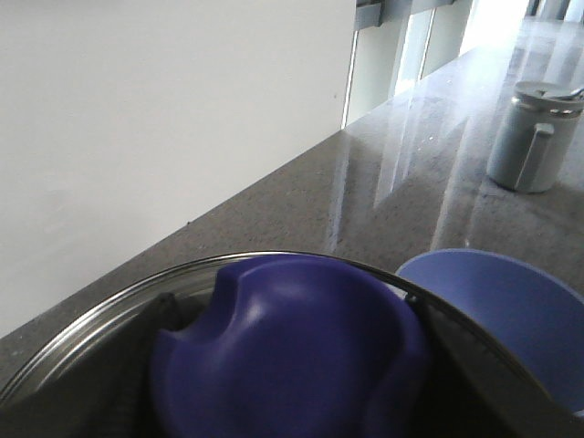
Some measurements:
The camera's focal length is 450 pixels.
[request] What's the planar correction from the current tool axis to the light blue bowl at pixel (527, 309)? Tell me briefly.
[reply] You'd move 191mm right and 137mm down.
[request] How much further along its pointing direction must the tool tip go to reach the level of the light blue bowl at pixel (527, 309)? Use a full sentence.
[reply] The light blue bowl at pixel (527, 309) lies ahead of the gripper tips, along the gripper axis, by 209mm.
